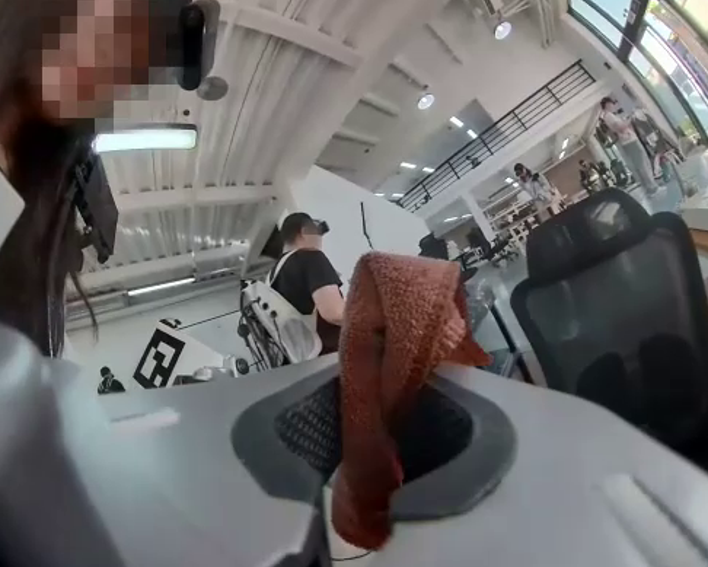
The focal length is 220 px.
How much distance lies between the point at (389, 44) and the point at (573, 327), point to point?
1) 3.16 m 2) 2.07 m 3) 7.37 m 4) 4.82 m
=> 2
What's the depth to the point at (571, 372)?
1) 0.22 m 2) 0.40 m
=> 2
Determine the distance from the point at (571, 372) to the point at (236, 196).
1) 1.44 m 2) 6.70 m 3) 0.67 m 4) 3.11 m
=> 4
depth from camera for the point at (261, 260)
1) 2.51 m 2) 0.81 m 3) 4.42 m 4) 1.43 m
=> 3
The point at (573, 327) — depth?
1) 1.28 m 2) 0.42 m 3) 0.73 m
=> 2
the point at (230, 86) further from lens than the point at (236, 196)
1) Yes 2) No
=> 2
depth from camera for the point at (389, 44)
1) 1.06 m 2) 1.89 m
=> 1
